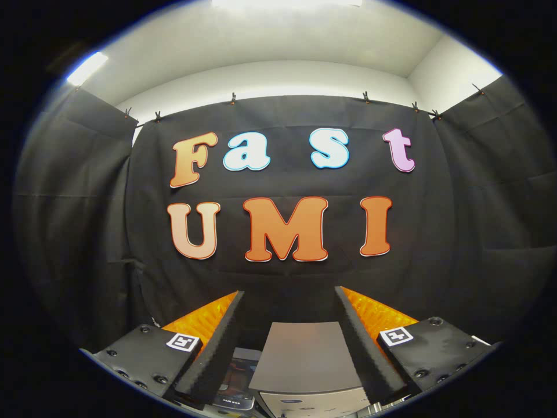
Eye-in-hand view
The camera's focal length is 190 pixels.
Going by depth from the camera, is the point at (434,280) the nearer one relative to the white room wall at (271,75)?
yes

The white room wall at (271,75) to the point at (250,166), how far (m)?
0.920

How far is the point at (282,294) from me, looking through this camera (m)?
0.823

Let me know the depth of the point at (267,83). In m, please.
1.068

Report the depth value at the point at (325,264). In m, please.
0.819

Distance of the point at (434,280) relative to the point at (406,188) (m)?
0.634

